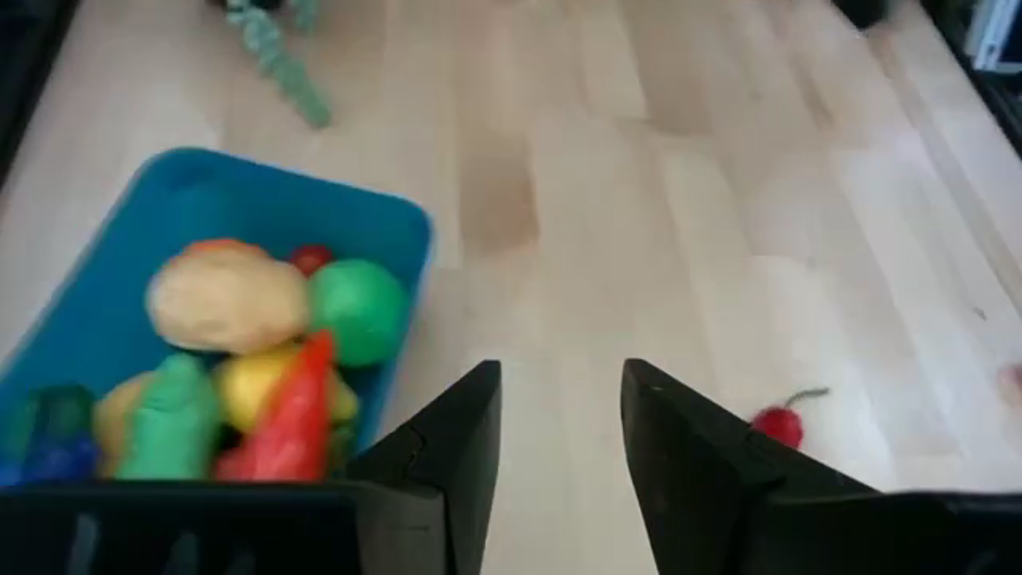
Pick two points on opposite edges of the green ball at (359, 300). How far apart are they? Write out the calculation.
Real span ≈ 4.8 cm
Opposite edges: (358, 259), (362, 366)
Span in pixels = √((362 - 358)² + (366 - 259)²) = 107 px
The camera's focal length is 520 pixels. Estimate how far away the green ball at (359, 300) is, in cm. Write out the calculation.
Distance from the camera = focal length × real span / span in pixels = 520 × 4.8 / 107 = 23.3 cm
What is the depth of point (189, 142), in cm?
30.3
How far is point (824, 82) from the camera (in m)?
0.431
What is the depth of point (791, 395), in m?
0.294
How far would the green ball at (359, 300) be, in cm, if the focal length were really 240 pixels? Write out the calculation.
Distance from the camera = focal length × real span / span in pixels = 240 × 4.8 / 107 = 10.8 cm
